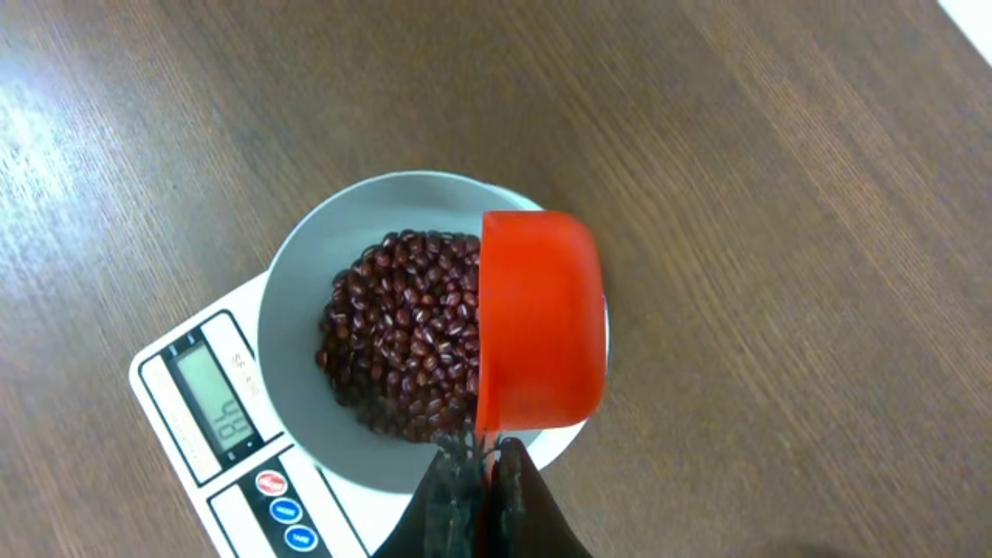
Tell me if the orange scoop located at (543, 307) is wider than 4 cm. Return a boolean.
False

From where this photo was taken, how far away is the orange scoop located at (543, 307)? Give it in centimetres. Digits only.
10.3

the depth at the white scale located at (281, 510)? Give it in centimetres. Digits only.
23.4

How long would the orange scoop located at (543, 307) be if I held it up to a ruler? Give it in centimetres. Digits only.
4.8

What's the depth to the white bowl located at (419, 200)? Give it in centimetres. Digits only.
21.1

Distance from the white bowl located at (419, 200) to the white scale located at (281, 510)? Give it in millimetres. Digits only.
158

